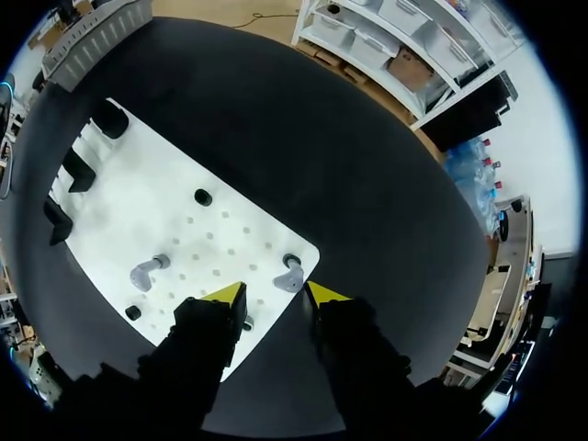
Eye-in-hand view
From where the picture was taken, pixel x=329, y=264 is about 15.4 cm away.
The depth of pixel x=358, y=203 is 16.4 cm.
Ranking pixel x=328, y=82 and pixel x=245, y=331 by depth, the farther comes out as pixel x=328, y=82.
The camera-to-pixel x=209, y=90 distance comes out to 15.6 cm.
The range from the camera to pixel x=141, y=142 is 13.4 cm.
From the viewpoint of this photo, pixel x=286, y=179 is 15.6 cm away.
